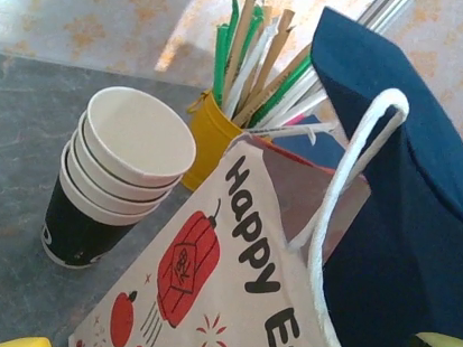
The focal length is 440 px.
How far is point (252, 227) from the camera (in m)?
0.19
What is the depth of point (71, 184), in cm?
32.7
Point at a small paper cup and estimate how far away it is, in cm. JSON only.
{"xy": [139, 138], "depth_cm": 32.7}
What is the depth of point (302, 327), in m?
0.16
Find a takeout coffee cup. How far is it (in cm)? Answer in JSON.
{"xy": [82, 232], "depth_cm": 35.6}
